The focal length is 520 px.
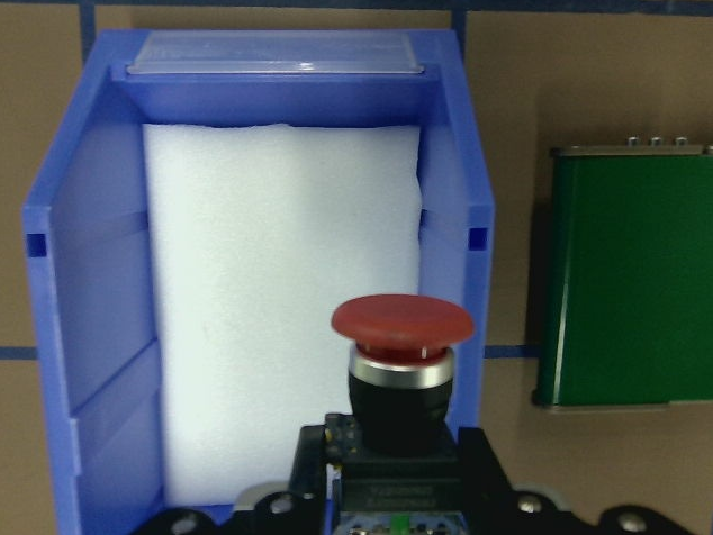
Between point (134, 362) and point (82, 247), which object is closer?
point (82, 247)

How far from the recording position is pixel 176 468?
1.192 feet

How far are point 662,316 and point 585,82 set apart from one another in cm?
16.3

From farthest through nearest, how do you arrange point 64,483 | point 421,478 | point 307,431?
1. point 64,483
2. point 307,431
3. point 421,478

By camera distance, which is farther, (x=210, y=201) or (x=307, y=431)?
(x=210, y=201)

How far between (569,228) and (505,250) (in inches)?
2.86

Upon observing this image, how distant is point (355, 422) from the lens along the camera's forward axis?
0.487ft

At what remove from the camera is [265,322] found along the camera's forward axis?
346 millimetres

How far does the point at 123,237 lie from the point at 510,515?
0.859ft

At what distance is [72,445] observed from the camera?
0.245 meters

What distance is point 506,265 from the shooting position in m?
0.375

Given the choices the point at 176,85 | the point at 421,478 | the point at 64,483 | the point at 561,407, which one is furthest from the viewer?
the point at 561,407

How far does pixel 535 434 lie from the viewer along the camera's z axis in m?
0.403

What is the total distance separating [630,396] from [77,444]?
12.31 inches

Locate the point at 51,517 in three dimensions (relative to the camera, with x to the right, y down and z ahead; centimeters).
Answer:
(-23.3, 19.1, 39.6)

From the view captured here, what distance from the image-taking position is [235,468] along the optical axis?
0.366 metres

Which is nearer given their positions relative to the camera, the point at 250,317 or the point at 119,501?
the point at 119,501

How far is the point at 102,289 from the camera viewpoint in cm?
27.7

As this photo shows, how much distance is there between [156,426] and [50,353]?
13.3 cm

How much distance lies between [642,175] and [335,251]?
18.7 cm

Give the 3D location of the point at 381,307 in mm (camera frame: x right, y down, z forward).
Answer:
(7, 11, 149)

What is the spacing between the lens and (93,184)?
10.48 inches

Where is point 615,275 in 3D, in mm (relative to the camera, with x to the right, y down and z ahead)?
(154, 5, 310)
